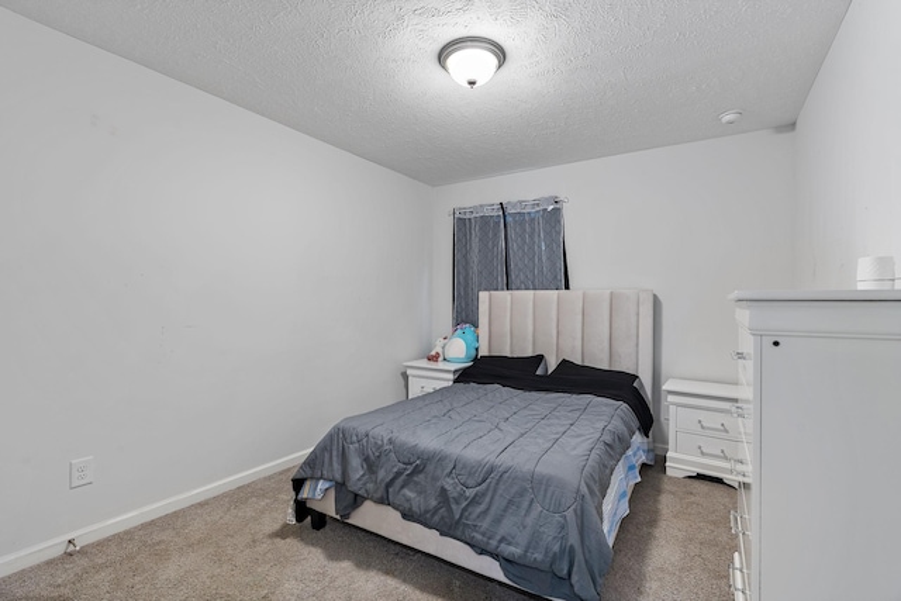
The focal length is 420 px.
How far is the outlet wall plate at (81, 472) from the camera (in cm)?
201.2
